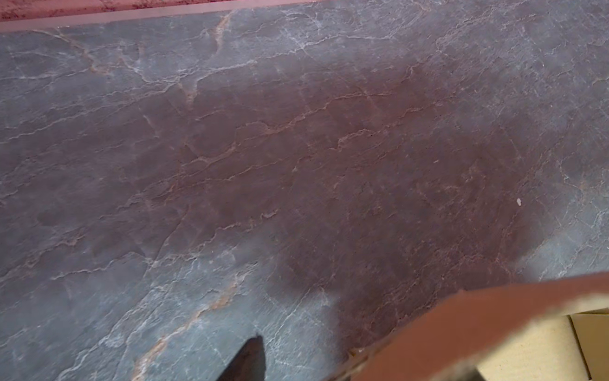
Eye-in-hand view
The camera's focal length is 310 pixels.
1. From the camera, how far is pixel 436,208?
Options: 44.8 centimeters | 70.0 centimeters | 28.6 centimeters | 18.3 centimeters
28.6 centimeters
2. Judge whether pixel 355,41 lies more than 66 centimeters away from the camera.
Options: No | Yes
No
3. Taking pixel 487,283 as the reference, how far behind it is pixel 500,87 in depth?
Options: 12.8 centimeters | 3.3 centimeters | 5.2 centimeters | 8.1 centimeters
8.1 centimeters
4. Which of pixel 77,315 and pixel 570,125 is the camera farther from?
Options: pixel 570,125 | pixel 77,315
pixel 570,125
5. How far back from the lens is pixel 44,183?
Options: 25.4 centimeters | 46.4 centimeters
25.4 centimeters
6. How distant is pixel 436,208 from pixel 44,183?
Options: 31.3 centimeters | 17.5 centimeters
31.3 centimeters
